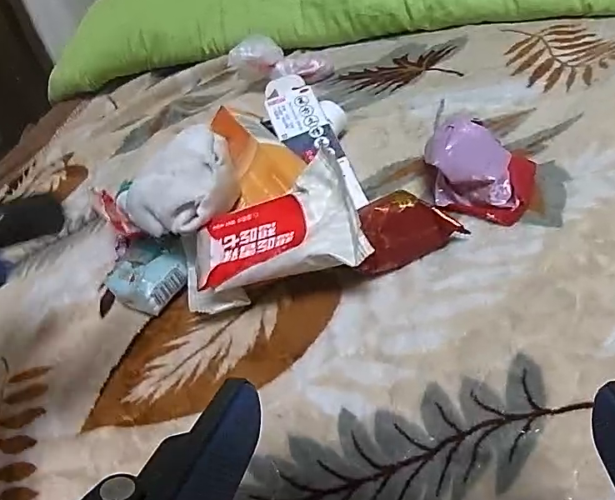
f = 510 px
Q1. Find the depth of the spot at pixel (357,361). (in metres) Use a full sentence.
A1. The spot at pixel (357,361) sits 0.231 metres from the camera.

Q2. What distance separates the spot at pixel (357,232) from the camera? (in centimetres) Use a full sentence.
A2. The spot at pixel (357,232) sits 24.1 centimetres from the camera.

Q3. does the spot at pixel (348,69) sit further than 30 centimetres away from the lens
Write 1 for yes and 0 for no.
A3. 1

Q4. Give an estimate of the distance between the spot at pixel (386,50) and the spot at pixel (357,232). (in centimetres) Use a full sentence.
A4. The real-world distance between the spot at pixel (386,50) and the spot at pixel (357,232) is approximately 34.5 centimetres.

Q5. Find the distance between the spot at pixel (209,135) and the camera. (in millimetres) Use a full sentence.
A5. The z-distance from the camera to the spot at pixel (209,135) is 282 millimetres.

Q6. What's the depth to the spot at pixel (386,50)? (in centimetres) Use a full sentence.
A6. Measured from the camera, the spot at pixel (386,50) is 51.4 centimetres away.

